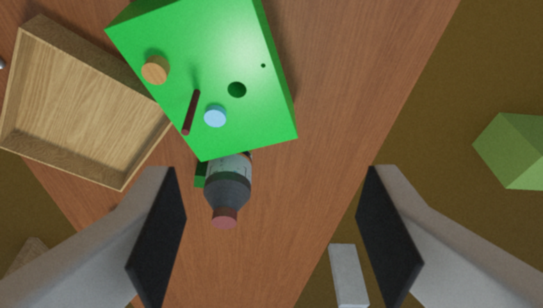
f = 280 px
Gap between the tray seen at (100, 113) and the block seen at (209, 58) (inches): 0.2
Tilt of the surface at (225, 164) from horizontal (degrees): 90
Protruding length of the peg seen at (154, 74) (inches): 0.6
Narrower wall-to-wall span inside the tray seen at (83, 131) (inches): 6.3
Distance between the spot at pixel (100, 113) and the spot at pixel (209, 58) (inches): 8.5
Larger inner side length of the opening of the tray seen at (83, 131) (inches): 7.6
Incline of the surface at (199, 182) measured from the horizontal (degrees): 0
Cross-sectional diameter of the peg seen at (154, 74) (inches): 0.9
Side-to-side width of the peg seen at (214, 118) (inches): 0.9
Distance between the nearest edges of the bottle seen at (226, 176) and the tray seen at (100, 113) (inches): 2.6
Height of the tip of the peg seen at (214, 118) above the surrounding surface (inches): 0.3
